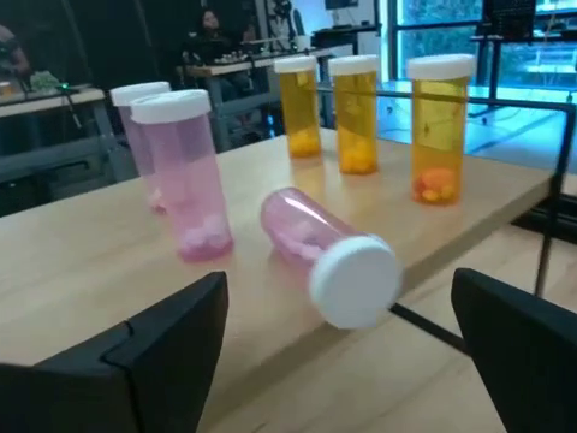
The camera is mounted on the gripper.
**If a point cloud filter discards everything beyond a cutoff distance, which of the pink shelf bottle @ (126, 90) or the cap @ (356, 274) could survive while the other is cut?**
the cap

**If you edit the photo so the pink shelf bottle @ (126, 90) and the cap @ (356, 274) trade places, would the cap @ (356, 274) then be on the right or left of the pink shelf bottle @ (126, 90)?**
left

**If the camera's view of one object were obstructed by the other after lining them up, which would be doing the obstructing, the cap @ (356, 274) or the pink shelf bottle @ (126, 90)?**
the cap

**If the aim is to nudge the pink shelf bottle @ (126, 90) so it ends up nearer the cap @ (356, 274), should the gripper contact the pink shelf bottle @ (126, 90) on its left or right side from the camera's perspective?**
left

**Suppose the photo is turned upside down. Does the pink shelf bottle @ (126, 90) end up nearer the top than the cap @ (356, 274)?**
no

